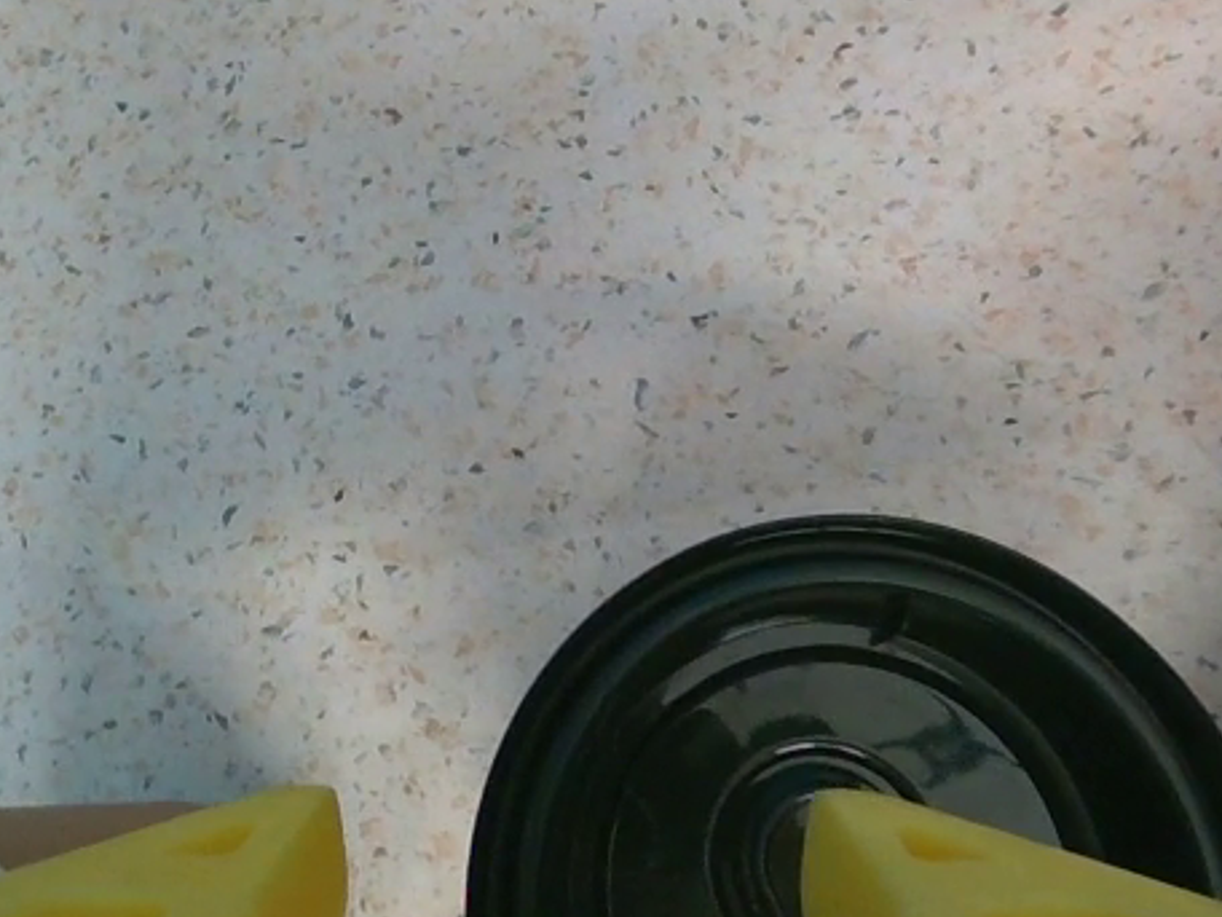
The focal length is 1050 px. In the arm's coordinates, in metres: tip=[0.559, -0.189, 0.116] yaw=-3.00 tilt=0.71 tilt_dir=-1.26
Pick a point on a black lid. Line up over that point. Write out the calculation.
Black lid: at (786, 660)
Going straight down, the gripper lands at: (615, 802)
Offset right in the image: about 0.022 m
Offset up in the image: about 0.017 m
Image right, in the arm's axes = (cos(yaw), sin(yaw)) = (cos(-3.00), sin(-3.00)) = (-0.990, -0.141)
Image up, in the arm's axes = (-sin(yaw), cos(yaw)) = (0.141, -0.990)
Move = offset right * image right + offset up * image up = 0.022 * (-0.990, -0.141) + 0.017 * (0.141, -0.990) = (-0.019, -0.020) m
New position = tip + move = (0.559, -0.189) + (-0.019, -0.020) = (0.540, -0.209) m
Length of the move = sqrt((-0.019)^2 + (-0.020)^2) = 0.028 m
Already lined up (within 0.02 m)? 0.028 >= 0.02, so no
